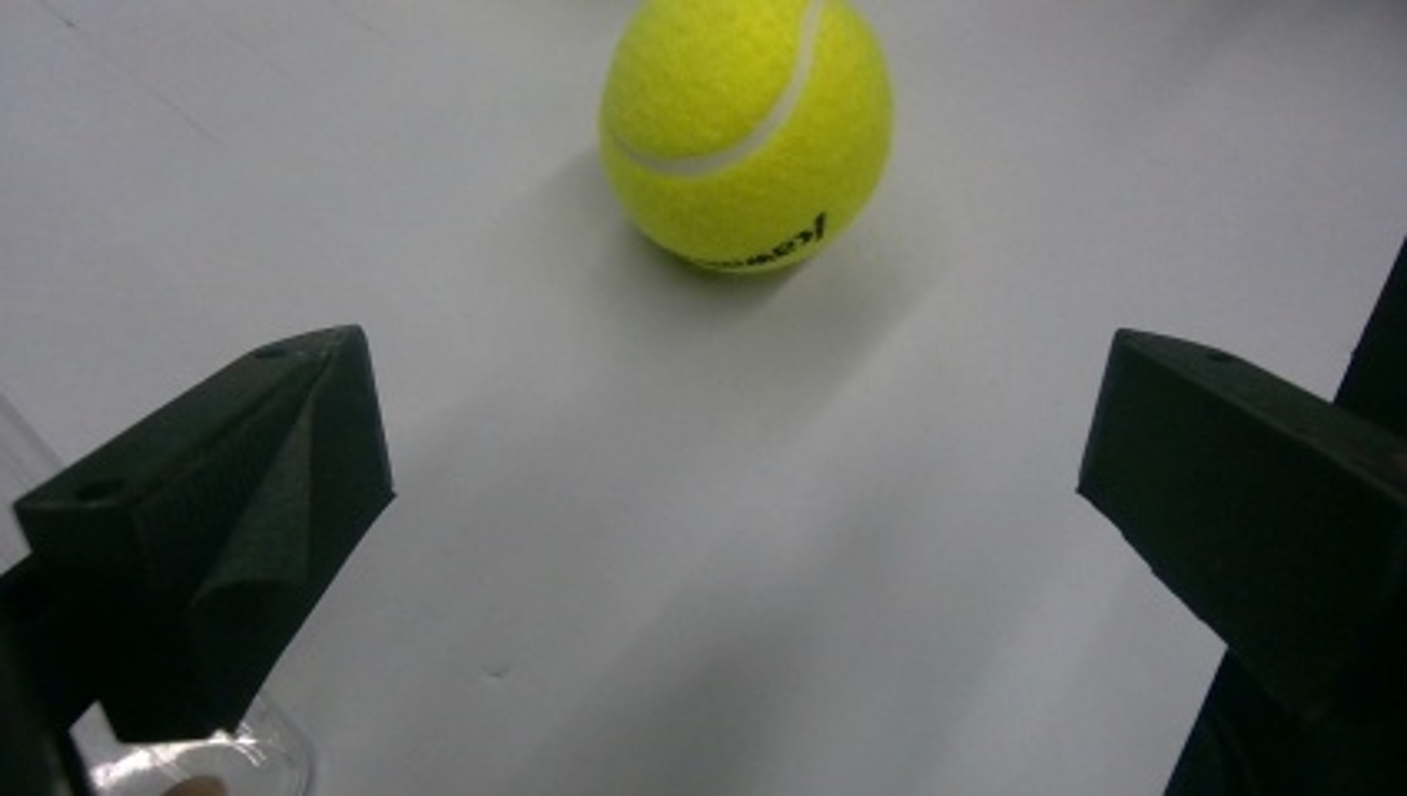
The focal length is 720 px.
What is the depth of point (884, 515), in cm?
16.2
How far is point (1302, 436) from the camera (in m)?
0.065
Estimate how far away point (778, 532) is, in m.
0.159
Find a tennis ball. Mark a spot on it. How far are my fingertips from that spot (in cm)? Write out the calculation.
Where the fingertips would meet: at (735, 367), depth ≈ 10.8 cm
Tennis ball: at (744, 101), depth ≈ 14.0 cm
Ahead = object depth - fingertip depth = 14.0 - 10.8 = 3.2 cm
Right of the fingertips ≈ 0.3 cm
Down from the fingertips ≈ -5.3 cm
Straight-line distance = sqrt(ahead^2 + right^2 + down^2) = sqrt(3.2^2 + 0.3^2 + (-5.3)^2) = 6.2 cm
